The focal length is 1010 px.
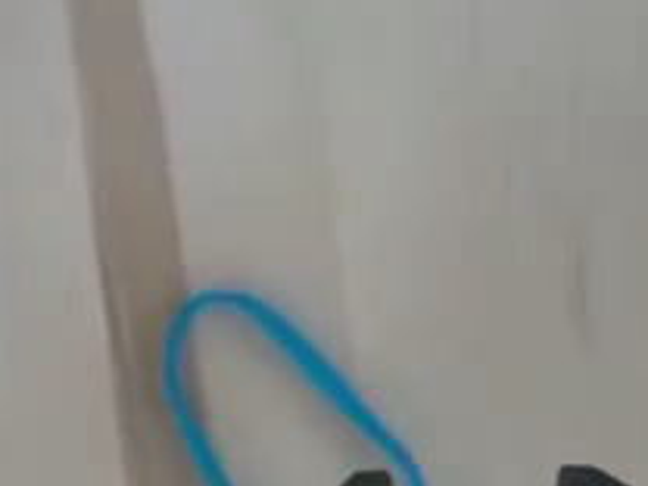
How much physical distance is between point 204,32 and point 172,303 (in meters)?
0.05

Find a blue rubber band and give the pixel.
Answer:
[294, 440]

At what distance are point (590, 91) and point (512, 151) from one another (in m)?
0.02

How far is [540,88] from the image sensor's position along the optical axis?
0.20 meters

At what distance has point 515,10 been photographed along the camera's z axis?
194 mm

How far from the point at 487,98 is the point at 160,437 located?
0.09 metres

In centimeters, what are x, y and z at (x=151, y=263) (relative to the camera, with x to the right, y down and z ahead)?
(-3.1, 0.4, 18.8)

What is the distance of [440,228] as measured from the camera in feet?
0.64

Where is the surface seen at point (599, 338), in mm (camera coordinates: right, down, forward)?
(55, 19, 199)

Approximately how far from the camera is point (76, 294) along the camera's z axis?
0.19 meters

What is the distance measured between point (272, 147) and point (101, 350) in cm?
4.9

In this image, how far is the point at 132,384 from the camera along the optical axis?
0.618 feet

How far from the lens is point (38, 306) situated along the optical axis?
0.611 ft

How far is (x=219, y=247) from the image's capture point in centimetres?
18.9

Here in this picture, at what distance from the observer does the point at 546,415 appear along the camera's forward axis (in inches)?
7.79
